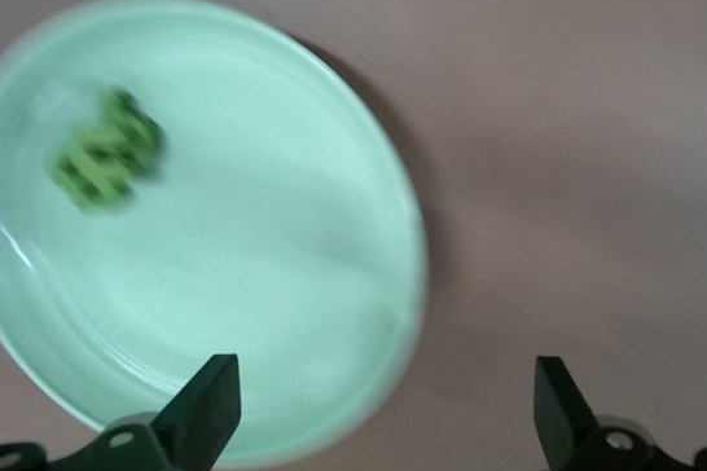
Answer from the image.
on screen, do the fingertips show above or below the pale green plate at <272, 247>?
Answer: In the photo, the fingertips are below the pale green plate at <272, 247>.
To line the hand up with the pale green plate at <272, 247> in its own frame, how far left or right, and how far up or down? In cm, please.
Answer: The gripper should go 5.5 centimetres left and 3.3 centimetres up.
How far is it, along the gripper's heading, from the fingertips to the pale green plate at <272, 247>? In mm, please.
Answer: 64 millimetres ahead.
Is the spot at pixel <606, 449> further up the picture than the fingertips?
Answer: No.
